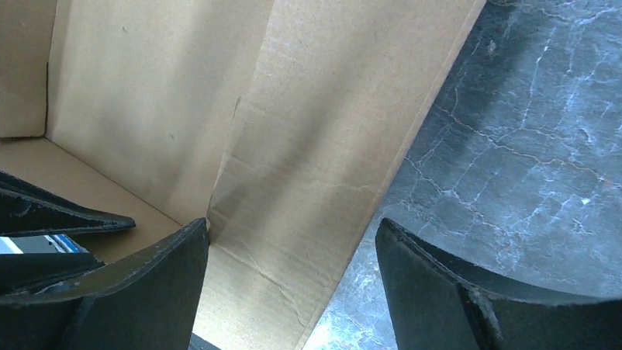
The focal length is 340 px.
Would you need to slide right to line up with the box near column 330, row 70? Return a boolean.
true
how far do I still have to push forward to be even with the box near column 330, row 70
2.1 cm
